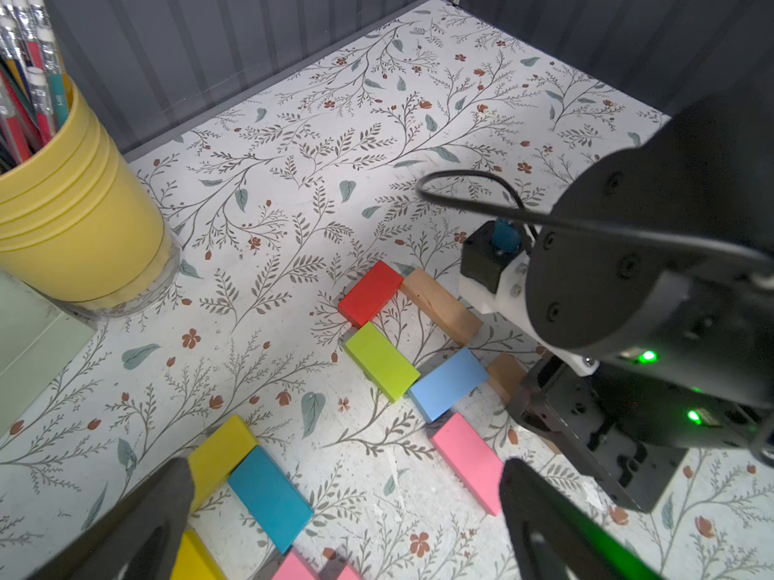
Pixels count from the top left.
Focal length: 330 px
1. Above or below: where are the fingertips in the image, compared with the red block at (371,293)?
The fingertips appear below the red block at (371,293) in the image.
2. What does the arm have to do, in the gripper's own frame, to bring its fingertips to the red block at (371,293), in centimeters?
The fingertips will meet the red block at (371,293) after a gripper-frame move of 2.5 cm right, 4.9 cm down and 19.9 cm forward.
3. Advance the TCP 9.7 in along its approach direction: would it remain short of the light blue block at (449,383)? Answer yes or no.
No
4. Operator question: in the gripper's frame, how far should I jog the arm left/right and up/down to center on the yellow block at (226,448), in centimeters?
The alignment correction needed for the yellow block at (226,448) in gripper coordinates is 8.7 cm left and 12.0 cm down.
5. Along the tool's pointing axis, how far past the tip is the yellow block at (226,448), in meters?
About 0.103 m, forward only.
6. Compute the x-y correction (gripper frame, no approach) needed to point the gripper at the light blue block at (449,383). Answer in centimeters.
The in-plane displacement from the gripper axis to the light blue block at (449,383) amounts to 8.4 cm right and 9.3 cm down.
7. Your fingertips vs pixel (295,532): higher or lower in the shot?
The fingertips are higher in the shot.
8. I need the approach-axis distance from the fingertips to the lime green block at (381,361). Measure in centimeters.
15.2 cm along the approach axis.
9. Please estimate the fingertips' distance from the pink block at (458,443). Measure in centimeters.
Something like 17.7 cm.
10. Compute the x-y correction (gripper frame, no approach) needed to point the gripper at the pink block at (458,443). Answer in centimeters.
The in-plane displacement from the gripper axis to the pink block at (458,443) amounts to 8.5 cm right and 11.6 cm down.
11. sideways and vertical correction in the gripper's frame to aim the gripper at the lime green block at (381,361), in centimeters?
In the gripper frame, pointing the fingers straight at the lime green block at (381,361) calls for a shift of 3.1 cm right and 8.3 cm down.
